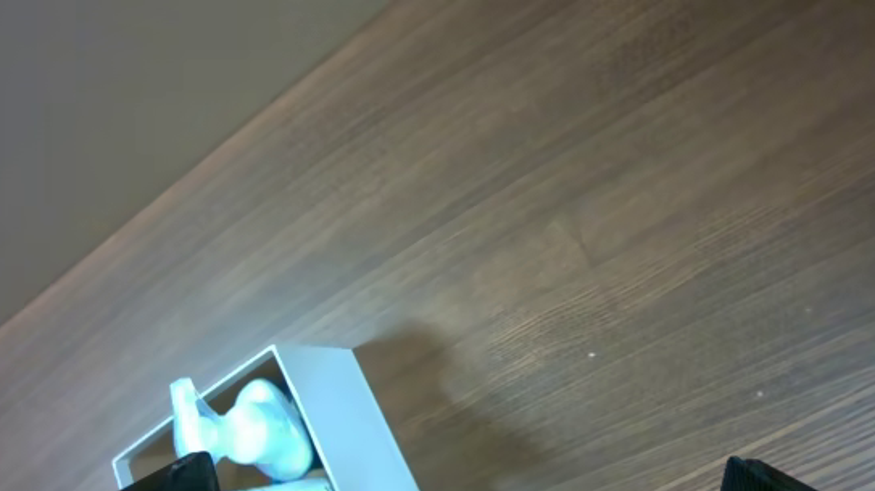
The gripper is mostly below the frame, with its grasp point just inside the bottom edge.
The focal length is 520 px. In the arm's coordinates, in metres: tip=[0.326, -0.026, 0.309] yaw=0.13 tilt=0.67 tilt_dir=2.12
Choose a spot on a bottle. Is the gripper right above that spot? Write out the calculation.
Bottle: at (257, 435)
Going straight down, the gripper lands at: (616, 403)
Offset right in the picture: about -0.228 m
Offset up in the picture: about -0.021 m
Picture right, in the arm's axes = (cos(yaw), sin(yaw)) = (cos(0.13), sin(0.13)) = (0.992, 0.130)
Picture up, in the arm's axes = (-sin(yaw), cos(yaw)) = (-0.130, 0.992)
Move = offset right * picture right + offset up * picture up = -0.228 * (0.992, 0.130) + (-0.021) * (-0.130, 0.992) = (-0.223, -0.050) m
Goal = tip + move = (0.326, -0.026) + (-0.223, -0.050) = (0.103, -0.076) m
Length of the move = sqrt((-0.223)^2 + (-0.050)^2) = 0.229 m
Lined up (within 0.02 m)? 0.229 >= 0.02, so no
